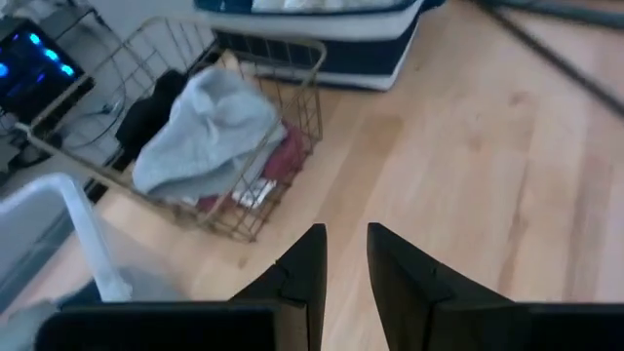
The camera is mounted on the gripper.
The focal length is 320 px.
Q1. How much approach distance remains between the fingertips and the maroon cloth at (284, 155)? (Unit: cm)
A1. 25.3 cm

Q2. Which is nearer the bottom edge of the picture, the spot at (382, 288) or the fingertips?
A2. the spot at (382, 288)

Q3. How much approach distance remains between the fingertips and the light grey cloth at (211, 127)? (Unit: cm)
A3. 22.7 cm

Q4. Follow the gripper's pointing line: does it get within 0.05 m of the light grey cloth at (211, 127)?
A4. no

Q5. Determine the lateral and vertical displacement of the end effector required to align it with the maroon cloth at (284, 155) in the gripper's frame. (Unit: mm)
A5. left by 46 mm; down by 43 mm

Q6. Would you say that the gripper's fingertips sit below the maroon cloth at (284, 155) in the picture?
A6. yes

